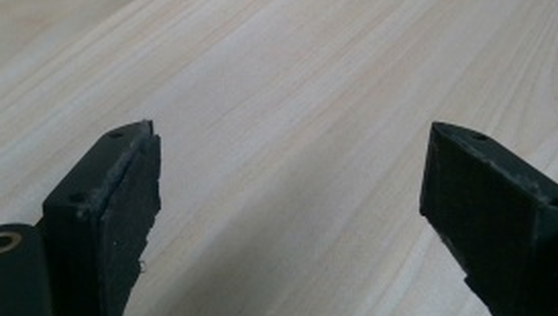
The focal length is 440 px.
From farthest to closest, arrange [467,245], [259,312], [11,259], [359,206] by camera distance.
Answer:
[359,206] > [259,312] > [467,245] > [11,259]

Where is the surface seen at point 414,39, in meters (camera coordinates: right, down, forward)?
(0.061, -0.054, 0.200)

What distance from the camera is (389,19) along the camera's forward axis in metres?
0.203

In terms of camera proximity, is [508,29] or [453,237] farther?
[508,29]

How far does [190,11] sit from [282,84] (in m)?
0.051

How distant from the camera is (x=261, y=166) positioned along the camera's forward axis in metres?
0.161

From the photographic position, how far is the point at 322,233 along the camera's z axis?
0.511ft

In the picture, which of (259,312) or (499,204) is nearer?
(499,204)

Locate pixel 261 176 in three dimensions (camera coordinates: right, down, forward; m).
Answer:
(-0.006, 0.006, 0.159)

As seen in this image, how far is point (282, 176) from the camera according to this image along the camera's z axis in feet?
0.527

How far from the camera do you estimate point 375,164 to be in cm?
17.1

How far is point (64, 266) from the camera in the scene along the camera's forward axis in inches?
2.63

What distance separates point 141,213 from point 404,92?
5.27 inches

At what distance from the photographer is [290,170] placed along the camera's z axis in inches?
6.39

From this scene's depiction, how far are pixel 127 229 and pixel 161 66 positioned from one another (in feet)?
0.340

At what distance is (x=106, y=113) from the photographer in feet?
0.510

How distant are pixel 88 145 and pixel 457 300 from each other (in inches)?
5.38

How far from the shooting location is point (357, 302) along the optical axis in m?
0.149

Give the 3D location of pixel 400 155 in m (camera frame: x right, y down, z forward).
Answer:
(0.047, -0.001, 0.175)

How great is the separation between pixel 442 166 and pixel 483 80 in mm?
126

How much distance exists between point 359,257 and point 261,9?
11.0 centimetres

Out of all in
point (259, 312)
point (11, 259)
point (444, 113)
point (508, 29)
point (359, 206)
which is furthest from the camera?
point (508, 29)

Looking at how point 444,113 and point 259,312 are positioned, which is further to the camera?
point 444,113
